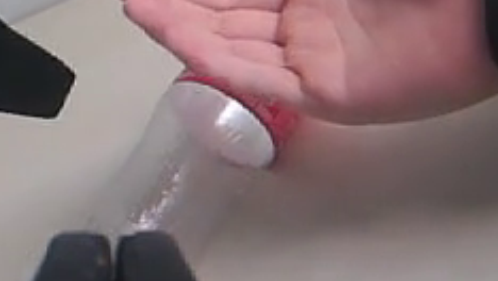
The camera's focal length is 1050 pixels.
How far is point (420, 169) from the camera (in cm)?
45.8
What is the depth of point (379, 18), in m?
0.39
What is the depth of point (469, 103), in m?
0.38
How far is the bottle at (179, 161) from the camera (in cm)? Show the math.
Real span: about 5.7 cm
Opposite edges: (140, 137), (240, 199)
Span in pixels = sqrt((240 - 140)^2 + (199 - 137)^2) = 118 px
Distance = focal length * real span / span in pixels = 1050 * 5.7 / 118 = 50.7 cm
